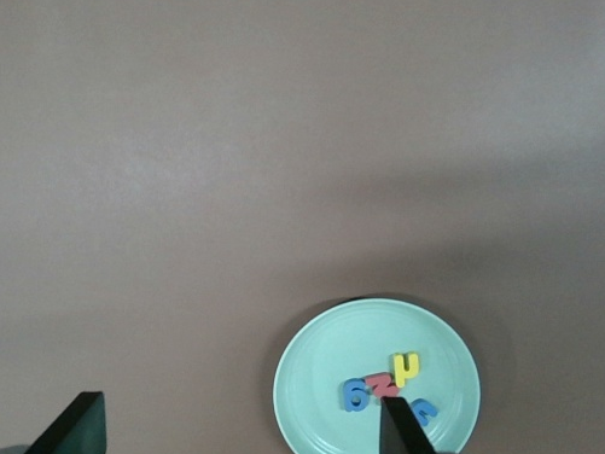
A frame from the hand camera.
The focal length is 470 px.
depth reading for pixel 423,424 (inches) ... 18.7
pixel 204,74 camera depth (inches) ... 17.6
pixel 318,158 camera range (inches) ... 17.9
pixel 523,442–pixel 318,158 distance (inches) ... 14.2
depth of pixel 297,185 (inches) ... 18.1
